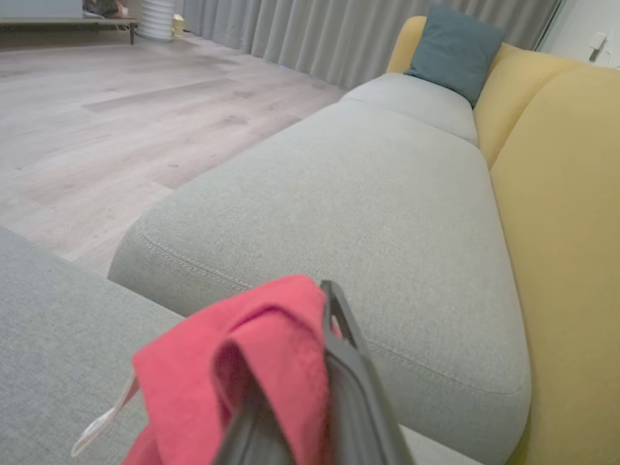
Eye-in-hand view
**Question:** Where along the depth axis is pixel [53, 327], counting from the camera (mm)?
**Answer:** About 271 millimetres

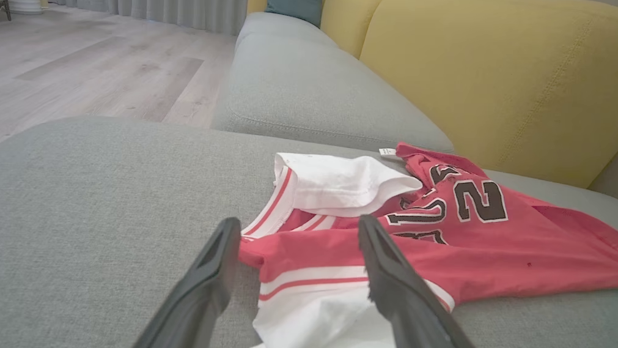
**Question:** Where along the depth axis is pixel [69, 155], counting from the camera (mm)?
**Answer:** About 295 millimetres

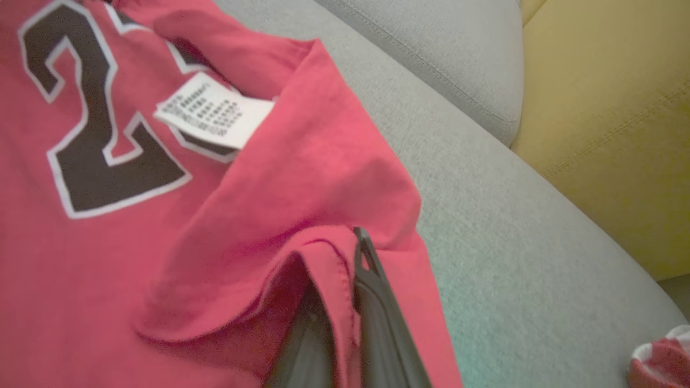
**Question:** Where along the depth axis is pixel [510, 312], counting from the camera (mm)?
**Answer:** About 143 millimetres

